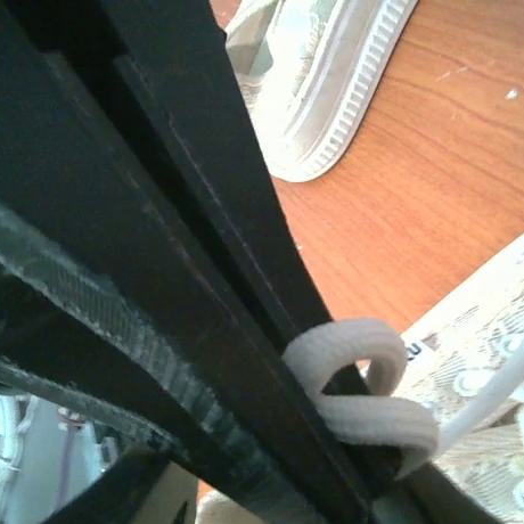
A scan reads the image's pixels row by row starting from the bottom. Which does it reach first, the shoe @ x=309, y=59 or the small printed tongue label @ x=418, y=350?
Answer: The small printed tongue label
Suppose a leash fixed at the camera lets a toy go as far as the shoe @ x=309, y=59 at most. Could the toy get to the small printed tongue label @ x=418, y=350?
Answer: Yes
If your eyes travel down the frame, which of the small printed tongue label @ x=418, y=350 or the shoe @ x=309, y=59 is the final one they meet?
Answer: The small printed tongue label
To set a sponge in the opposite half of the image from the small printed tongue label @ x=418, y=350, should the robot put it in the left or right half?
Answer: Left
If this scene were split into depth-ordered layers for compositing, would the layer for the small printed tongue label @ x=418, y=350 sit above the layer for the shoe @ x=309, y=59?
Answer: Yes
Would a person facing the camera see the shoe @ x=309, y=59 to the left of the small printed tongue label @ x=418, y=350?
Answer: No
